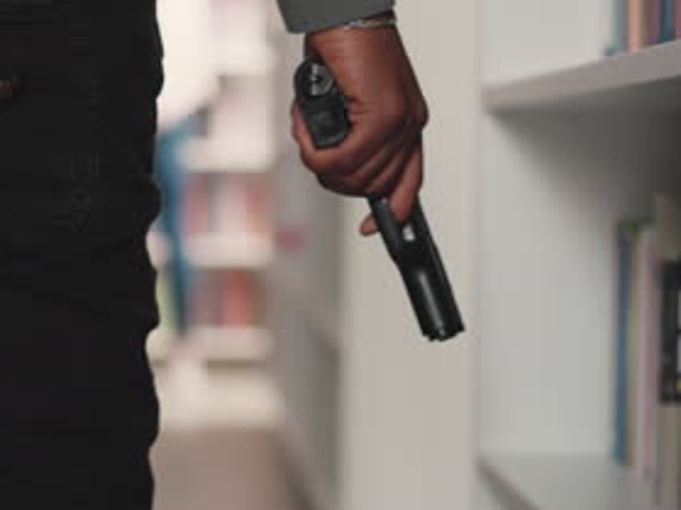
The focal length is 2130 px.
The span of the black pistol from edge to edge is 3 cm.
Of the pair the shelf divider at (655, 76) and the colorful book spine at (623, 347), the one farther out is the colorful book spine.
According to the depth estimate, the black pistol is 134 cm from the camera.
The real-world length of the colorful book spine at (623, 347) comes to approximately 21 cm.
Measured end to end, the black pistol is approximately 20 cm.
